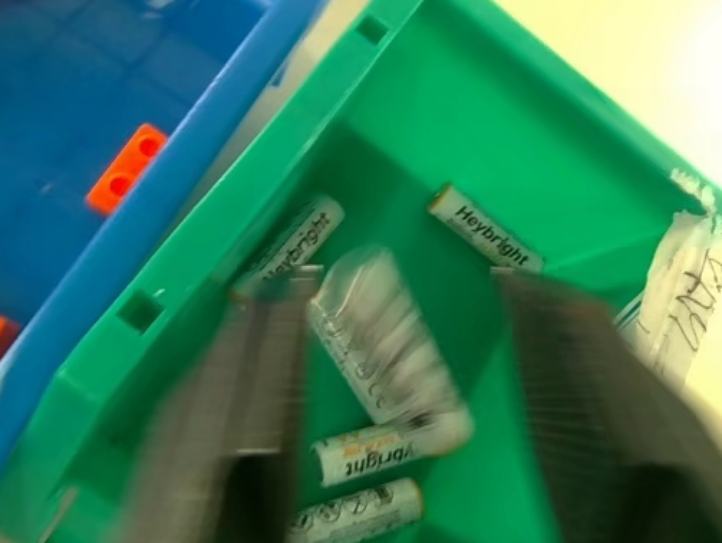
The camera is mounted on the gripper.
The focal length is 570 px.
depth to point <256, 263>: 181 millimetres.
shallower of point <48, 246> and point <23, 527>: Point <23, 527>.
point <292, 221> z distance from camera: 188 millimetres.
estimated depth of point <249, 96>: 134 millimetres.
